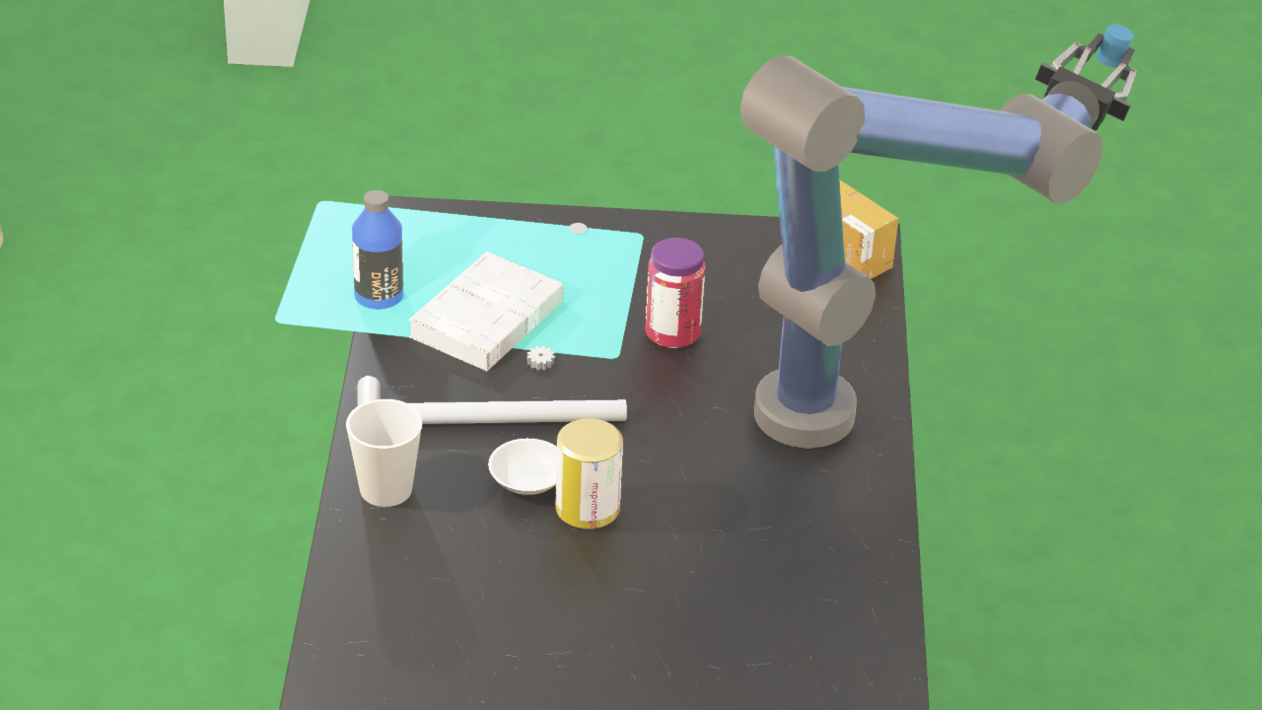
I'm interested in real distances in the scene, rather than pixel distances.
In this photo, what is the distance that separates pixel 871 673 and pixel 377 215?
863 mm

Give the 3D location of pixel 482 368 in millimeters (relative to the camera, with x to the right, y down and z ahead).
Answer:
(-181, 16, 3281)

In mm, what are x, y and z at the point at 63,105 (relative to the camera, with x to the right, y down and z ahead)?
(-1064, -469, 5033)

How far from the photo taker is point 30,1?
17.425ft

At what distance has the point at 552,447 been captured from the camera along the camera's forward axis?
3.14m

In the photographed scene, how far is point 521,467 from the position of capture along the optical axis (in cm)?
313.7

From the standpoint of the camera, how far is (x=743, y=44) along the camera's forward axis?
528.2 centimetres

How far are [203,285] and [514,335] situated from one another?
1.44m

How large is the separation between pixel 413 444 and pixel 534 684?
1.087ft

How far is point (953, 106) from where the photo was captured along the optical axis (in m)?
3.00

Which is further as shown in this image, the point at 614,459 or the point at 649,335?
the point at 649,335

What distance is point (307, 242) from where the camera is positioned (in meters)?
3.47

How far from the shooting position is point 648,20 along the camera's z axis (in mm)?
5340

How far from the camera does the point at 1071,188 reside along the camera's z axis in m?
3.08

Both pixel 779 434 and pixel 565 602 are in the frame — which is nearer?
pixel 565 602

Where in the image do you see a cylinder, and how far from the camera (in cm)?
(1114, 44), 327.0 cm

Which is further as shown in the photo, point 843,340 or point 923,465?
point 923,465

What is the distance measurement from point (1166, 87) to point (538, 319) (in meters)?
2.25

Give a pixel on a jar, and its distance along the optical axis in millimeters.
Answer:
[674,293], 3266 millimeters
